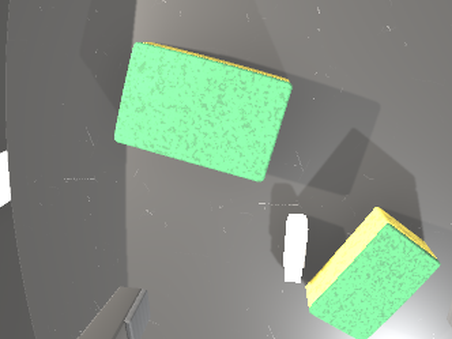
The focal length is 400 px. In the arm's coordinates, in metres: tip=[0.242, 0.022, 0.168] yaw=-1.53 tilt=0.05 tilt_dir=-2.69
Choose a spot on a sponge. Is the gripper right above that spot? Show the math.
Sponge: pixel (202, 109)
Going straight down, the gripper lands at: (281, 144)
Gap right in the picture ≈ -0.052 m
Gap up in the picture ≈ 0.030 m
Picture right, in the arm's axes = (cos(yaw), sin(yaw)) = (cos(-1.53), sin(-1.53)) = (0.041, -0.999)
Picture up, in the arm's axes = (-sin(yaw), cos(yaw)) = (0.999, 0.041)
Move = gap right · picture right + gap up · picture up = -0.052 · (0.041, -0.999) + 0.030 · (0.999, 0.041) = (0.028, 0.053) m
New position = tip + move = (0.242, 0.022) + (0.028, 0.053) = (0.270, 0.075) m
Distance to move = √(0.028² + 0.053²) = 0.060 m
Lined up (within 0.02 m)? 0.060 ≥ 0.02, so no
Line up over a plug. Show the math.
Plug: pixel (294, 247)
Going straight down, the gripper lands at: (281, 144)
Gap right in the picture ≈ 0.012 m
Gap up in the picture ≈ -0.074 m
Picture right, in the arm's axes = (cos(yaw), sin(yaw)) = (cos(-1.53), sin(-1.53)) = (0.041, -0.999)
Picture up, in the arm's axes = (-sin(yaw), cos(yaw)) = (0.999, 0.041)
Move = gap right · picture right + gap up · picture up = 0.012 · (0.041, -0.999) + (-0.074) · (0.999, 0.041) = (-0.073, -0.015) m
New position = tip + move = (0.242, 0.022) + (-0.073, -0.015) = (0.169, 0.007) m
Distance to move = √((-0.073)² + (-0.015)²) = 0.075 m
Lined up to begin with (within 0.02 m)? 0.075 ≥ 0.02, so no
